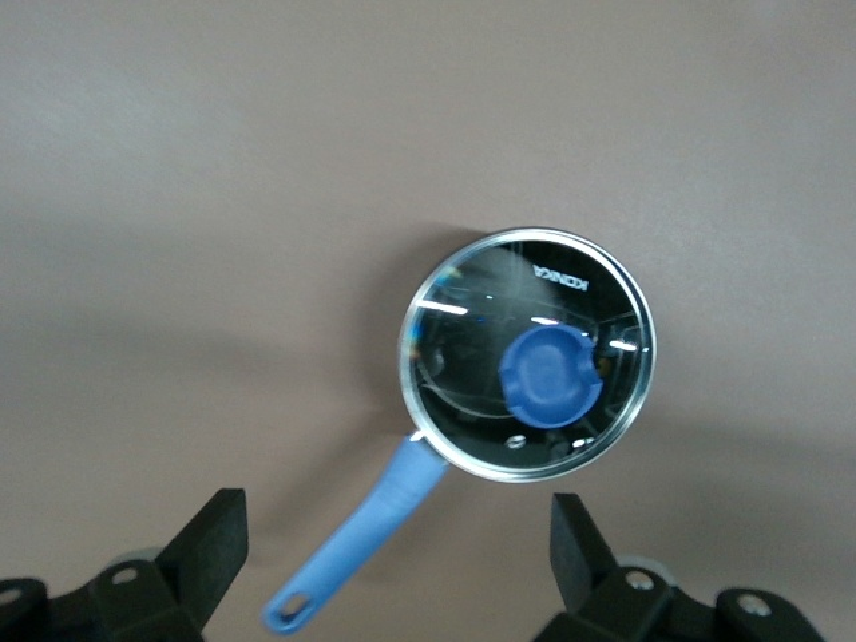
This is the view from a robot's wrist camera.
the blue knob at pixel (549, 377) camera depth (millimeters): 299
the blue knob at pixel (549, 377) vertical misalignment, end effector frame (millimeters; use signs: + is up): 21
required lateral move for the blue knob at pixel (549, 377): right
